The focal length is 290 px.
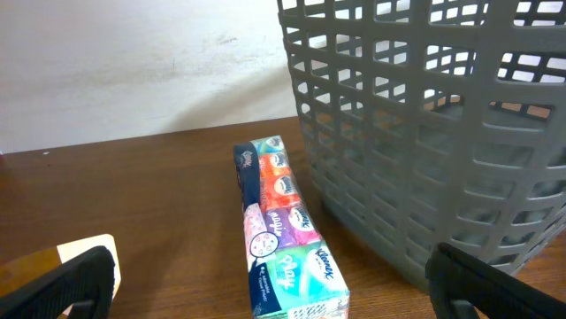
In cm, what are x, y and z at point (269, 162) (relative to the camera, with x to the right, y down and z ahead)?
(-1.8, 0.3, 36.1)

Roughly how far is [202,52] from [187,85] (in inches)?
2.82

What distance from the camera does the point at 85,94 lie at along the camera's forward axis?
561mm

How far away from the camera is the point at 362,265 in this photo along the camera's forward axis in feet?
0.958

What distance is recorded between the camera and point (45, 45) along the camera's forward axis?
0.511 meters

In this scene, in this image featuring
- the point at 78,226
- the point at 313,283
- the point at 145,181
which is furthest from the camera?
the point at 145,181

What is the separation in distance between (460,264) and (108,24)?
0.618 m

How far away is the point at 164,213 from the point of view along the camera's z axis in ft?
1.282

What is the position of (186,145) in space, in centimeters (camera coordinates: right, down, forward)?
(-18.9, -2.7, 55.5)

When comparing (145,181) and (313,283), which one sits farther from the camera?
(145,181)

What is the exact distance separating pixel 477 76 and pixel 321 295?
171 millimetres

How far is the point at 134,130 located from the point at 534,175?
647 mm

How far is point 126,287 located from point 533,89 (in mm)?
357

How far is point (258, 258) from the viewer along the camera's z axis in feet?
0.784

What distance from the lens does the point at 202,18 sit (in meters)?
0.514

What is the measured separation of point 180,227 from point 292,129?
0.295 metres

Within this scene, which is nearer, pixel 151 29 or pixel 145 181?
pixel 145 181

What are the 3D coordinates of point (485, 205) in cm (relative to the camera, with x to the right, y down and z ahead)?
(11.5, 2.6, 16.2)

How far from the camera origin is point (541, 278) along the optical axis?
0.858ft

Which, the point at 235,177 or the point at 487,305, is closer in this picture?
the point at 487,305

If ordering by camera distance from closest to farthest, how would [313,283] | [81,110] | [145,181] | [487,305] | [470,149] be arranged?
[487,305]
[470,149]
[313,283]
[145,181]
[81,110]

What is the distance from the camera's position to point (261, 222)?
0.273 meters

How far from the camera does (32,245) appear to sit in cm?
36.0
